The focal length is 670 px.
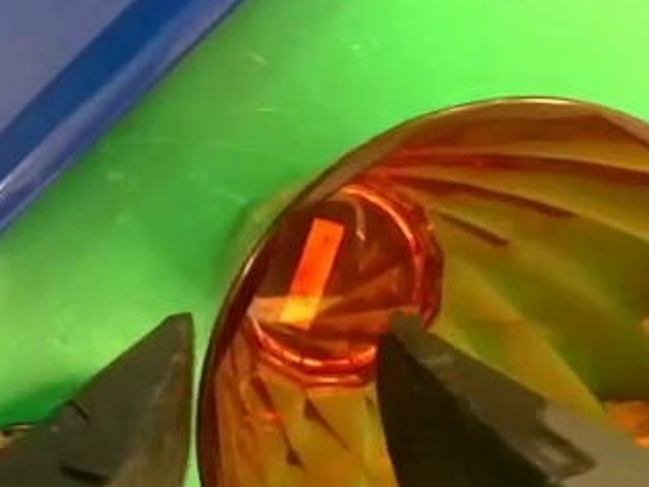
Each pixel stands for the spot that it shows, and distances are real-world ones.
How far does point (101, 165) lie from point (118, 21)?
0.043 meters

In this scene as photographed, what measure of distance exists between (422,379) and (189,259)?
0.132 metres

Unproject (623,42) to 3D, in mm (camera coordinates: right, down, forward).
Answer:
(96, -66, 232)

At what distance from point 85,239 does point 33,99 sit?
4.5 centimetres

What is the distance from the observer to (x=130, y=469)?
0.203 feet

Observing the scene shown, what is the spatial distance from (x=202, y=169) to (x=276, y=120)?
0.090ft

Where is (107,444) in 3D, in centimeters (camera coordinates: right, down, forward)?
(-2.1, 2.0, 6.3)

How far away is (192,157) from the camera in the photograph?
0.203 meters

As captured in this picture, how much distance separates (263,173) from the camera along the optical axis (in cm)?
21.0

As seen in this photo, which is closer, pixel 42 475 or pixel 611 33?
pixel 42 475

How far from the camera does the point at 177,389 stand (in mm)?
84

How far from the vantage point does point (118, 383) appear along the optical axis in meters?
0.077

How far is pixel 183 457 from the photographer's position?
0.091m

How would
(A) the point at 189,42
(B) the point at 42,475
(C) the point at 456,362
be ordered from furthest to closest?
(A) the point at 189,42 > (C) the point at 456,362 > (B) the point at 42,475

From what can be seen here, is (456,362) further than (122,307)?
No

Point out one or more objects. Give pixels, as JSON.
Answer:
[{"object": "red-brown cup", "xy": [549, 346]}]

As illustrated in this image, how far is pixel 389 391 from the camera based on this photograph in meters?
0.100

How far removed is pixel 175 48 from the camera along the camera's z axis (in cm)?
18.6
